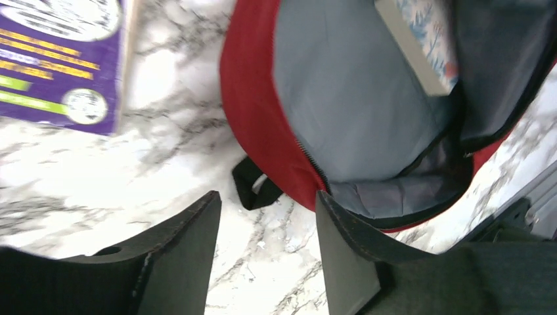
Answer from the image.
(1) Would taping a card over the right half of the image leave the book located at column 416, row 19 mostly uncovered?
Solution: no
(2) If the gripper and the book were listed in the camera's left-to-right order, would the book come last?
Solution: yes
